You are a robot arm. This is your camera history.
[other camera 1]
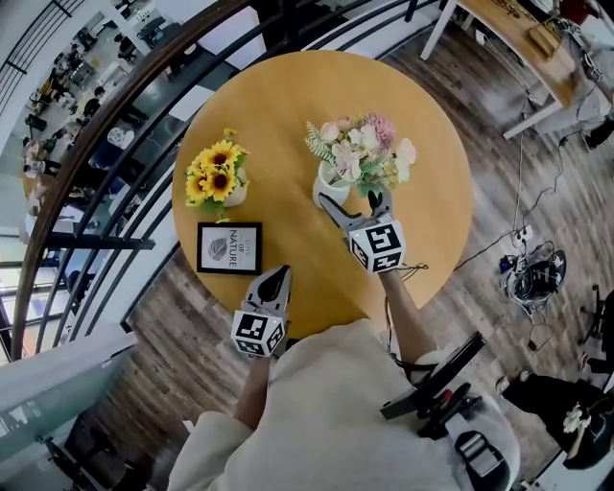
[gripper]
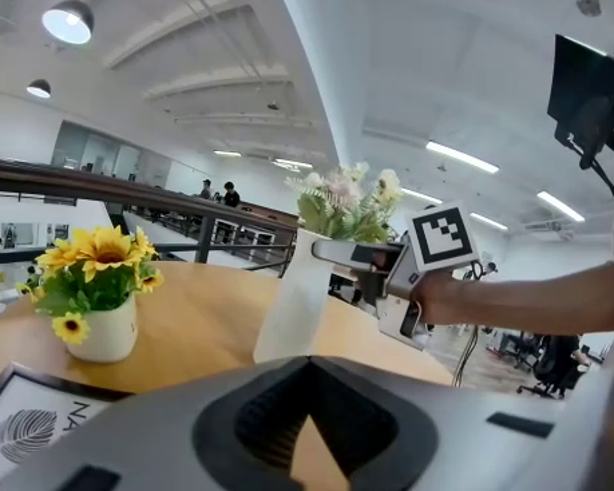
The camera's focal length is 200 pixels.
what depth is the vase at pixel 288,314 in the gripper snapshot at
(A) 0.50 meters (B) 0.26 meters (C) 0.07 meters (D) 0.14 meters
(B) 0.26 meters
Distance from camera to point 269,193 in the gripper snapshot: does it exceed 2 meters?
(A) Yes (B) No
(A) Yes
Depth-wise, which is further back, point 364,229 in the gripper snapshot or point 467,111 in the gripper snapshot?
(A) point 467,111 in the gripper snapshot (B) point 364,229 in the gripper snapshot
(A) point 467,111 in the gripper snapshot
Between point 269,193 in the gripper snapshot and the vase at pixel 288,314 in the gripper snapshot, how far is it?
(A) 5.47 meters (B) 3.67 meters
(A) 5.47 meters
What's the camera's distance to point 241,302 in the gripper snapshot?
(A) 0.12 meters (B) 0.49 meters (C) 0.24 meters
(B) 0.49 meters
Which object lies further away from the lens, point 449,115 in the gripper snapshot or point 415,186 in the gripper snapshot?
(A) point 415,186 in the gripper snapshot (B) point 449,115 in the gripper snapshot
(A) point 415,186 in the gripper snapshot
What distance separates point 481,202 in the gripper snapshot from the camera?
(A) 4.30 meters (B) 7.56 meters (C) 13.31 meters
(A) 4.30 meters
